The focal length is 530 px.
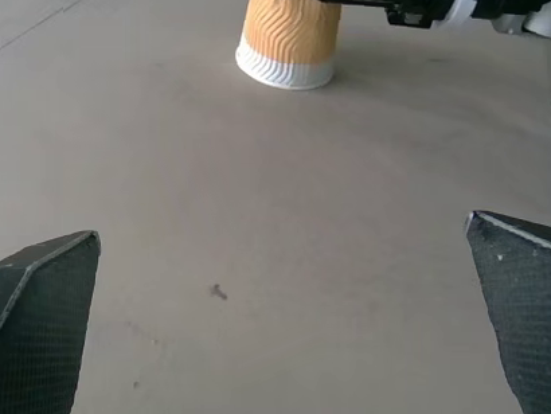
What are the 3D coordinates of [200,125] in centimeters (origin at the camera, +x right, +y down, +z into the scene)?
(-4.5, -4.9, 31.8)

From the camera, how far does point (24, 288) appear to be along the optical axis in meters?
0.069

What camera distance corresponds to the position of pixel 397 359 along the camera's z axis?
223 millimetres

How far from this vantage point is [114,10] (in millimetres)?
407

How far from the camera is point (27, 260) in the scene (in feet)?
0.251

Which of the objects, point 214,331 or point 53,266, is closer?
point 53,266

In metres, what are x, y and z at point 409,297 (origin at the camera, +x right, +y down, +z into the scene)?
(0.061, 0.042, 0.249)

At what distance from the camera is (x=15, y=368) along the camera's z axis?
0.064 meters

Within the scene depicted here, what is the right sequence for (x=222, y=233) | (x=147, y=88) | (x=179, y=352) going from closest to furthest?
(x=179, y=352) < (x=222, y=233) < (x=147, y=88)

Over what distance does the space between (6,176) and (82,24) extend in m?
0.172

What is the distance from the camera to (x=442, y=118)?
36.9cm

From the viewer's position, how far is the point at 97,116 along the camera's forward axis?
307 millimetres

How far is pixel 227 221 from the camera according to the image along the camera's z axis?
26.5cm

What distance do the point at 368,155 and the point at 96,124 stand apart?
16.2 cm

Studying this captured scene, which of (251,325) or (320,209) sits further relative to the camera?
(320,209)

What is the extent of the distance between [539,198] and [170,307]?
0.229 m

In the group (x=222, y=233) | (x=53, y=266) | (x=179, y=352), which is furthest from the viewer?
(x=222, y=233)

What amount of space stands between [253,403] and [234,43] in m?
0.279

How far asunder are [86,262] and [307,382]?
13.8 cm

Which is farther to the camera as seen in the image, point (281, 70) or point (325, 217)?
point (281, 70)

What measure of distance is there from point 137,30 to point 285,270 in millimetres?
240

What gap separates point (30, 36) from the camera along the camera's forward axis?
35.9 cm

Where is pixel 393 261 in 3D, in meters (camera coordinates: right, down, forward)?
(0.057, 0.027, 0.264)
